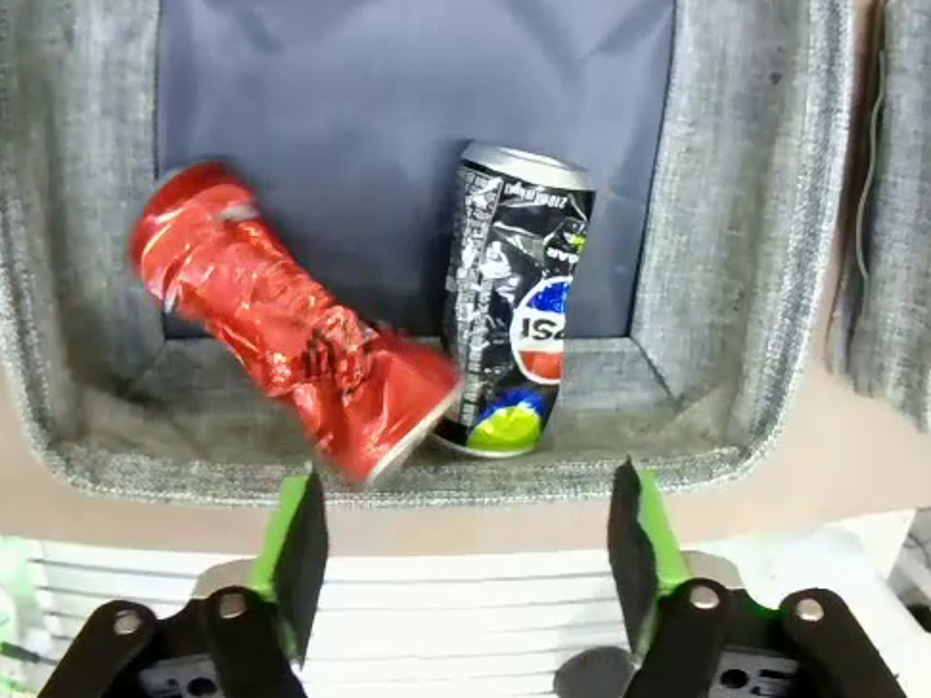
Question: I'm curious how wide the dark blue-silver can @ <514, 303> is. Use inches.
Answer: 1.8 in

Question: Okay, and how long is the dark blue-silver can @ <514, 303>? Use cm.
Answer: 11.3 cm

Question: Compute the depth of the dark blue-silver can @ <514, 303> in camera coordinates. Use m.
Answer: 0.245 m

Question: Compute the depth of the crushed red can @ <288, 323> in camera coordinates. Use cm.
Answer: 24.0 cm

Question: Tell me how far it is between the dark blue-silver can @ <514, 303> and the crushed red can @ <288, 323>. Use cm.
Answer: 8.0 cm

